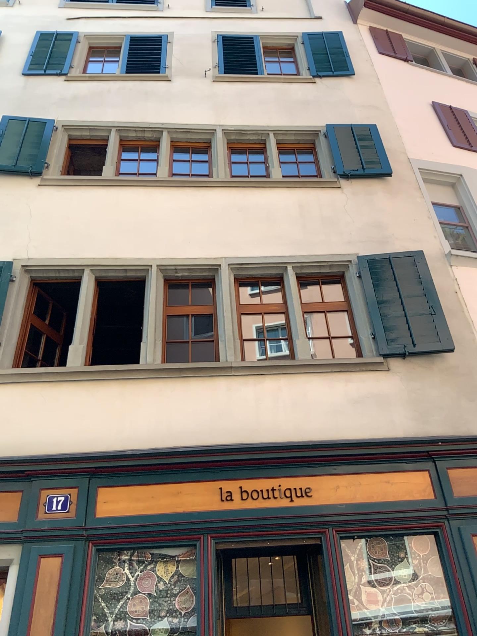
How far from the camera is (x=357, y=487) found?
4637mm

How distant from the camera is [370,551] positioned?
14.5 ft

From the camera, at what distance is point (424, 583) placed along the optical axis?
4.31m

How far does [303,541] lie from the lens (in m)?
4.41

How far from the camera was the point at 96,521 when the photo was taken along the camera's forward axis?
14.6ft

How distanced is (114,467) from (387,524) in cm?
239

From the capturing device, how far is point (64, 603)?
4.10 metres

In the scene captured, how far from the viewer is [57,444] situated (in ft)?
15.6

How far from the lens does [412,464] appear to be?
4.70 metres

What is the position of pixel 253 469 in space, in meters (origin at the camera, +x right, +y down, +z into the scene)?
(0.12, 1.35, 4.70)

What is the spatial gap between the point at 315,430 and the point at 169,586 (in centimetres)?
181

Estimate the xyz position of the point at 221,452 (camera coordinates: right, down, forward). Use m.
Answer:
(-0.16, 1.20, 4.71)

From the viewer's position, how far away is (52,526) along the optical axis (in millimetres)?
4395

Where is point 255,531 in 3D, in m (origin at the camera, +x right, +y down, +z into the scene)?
(0.14, 1.80, 4.45)

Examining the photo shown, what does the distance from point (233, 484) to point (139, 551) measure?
0.95 metres
